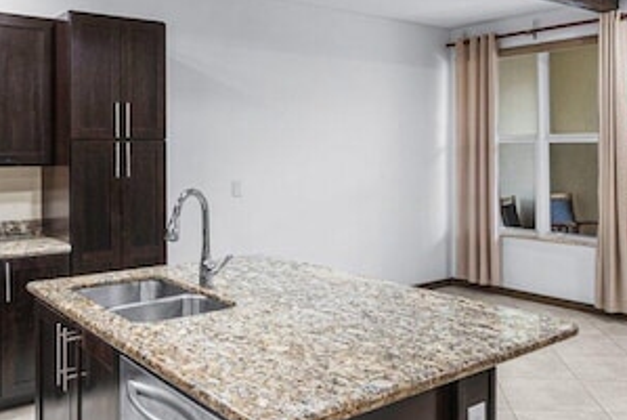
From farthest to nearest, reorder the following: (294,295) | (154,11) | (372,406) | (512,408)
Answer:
(154,11)
(512,408)
(294,295)
(372,406)

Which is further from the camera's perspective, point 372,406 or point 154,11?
point 154,11

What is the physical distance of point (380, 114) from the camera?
596 cm

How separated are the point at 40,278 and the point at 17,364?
469 millimetres

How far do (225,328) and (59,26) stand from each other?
2690 mm

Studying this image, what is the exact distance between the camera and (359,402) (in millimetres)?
1402

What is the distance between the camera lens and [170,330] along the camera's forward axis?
1.90 meters

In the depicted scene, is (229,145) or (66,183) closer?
(66,183)

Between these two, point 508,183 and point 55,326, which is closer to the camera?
point 55,326

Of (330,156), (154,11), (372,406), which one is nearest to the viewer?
(372,406)

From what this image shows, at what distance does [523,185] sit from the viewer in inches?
243

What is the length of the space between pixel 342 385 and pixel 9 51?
10.4 ft

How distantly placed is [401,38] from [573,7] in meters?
1.55

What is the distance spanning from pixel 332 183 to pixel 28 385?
290 cm

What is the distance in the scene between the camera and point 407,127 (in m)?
6.21

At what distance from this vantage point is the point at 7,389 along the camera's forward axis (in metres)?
3.56

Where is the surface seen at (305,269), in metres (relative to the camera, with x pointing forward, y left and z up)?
(2.84, 0.04, -0.25)

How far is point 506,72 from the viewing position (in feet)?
20.3

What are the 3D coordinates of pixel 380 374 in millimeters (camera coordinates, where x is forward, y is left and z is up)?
(1544, -155, -377)

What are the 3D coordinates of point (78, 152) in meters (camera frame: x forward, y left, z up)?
(3.73, 1.35, 0.34)

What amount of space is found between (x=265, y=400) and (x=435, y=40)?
5.54 meters

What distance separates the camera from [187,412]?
156cm

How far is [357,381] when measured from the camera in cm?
151
